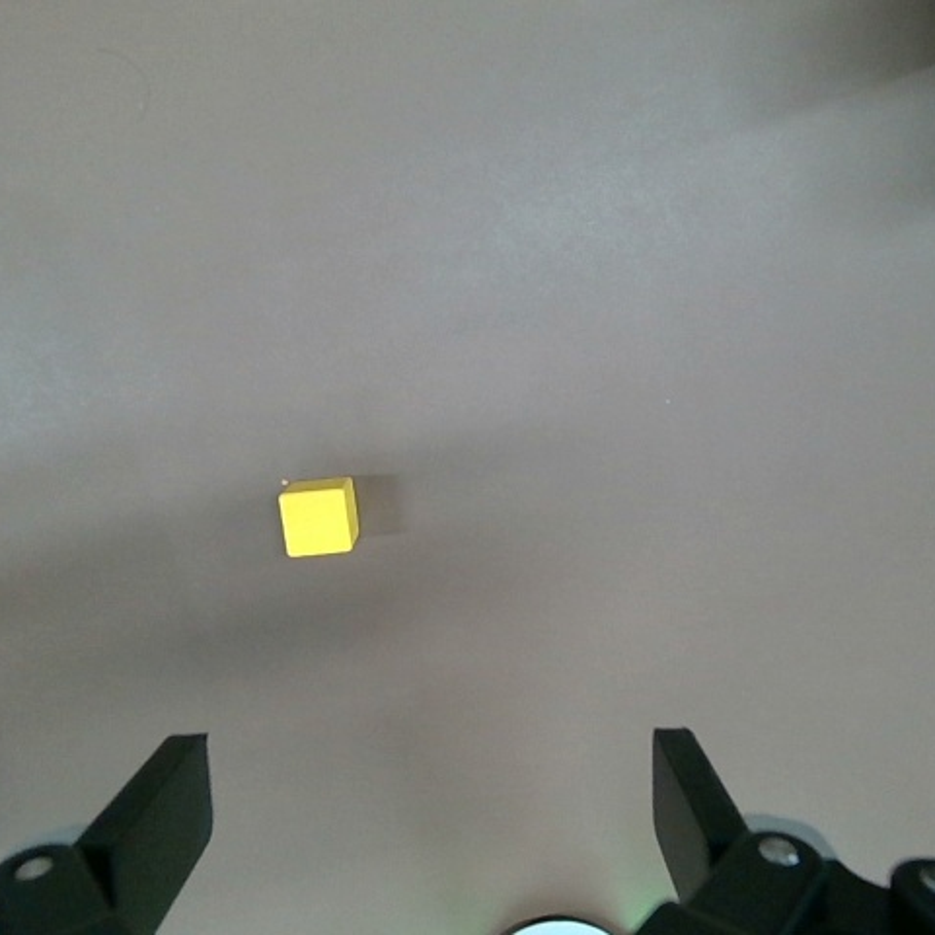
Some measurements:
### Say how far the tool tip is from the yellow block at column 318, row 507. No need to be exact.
Around 40 cm.

